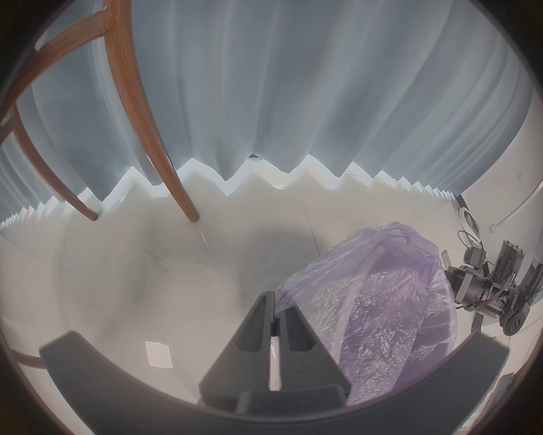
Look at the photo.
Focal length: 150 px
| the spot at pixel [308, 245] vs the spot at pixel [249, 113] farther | spot at pixel [308, 245] |
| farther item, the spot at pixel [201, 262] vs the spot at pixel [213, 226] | spot at pixel [213, 226] |
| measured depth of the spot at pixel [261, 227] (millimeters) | 375 |
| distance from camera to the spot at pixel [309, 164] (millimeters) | 539 |
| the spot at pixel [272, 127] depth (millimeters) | 337 |
